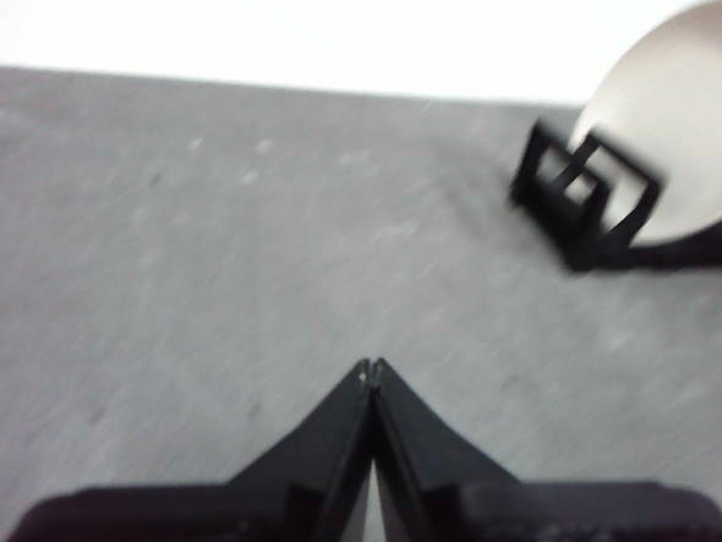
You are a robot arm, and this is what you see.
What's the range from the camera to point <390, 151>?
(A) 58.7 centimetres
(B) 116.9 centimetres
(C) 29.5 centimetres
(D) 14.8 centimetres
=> A
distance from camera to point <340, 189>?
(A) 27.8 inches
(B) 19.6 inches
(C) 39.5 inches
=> B
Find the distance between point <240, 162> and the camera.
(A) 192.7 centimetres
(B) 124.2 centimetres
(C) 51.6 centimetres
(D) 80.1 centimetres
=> C
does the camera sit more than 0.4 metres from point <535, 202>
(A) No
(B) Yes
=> B
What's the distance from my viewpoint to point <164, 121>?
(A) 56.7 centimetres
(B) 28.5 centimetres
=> A
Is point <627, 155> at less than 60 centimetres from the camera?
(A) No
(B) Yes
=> B
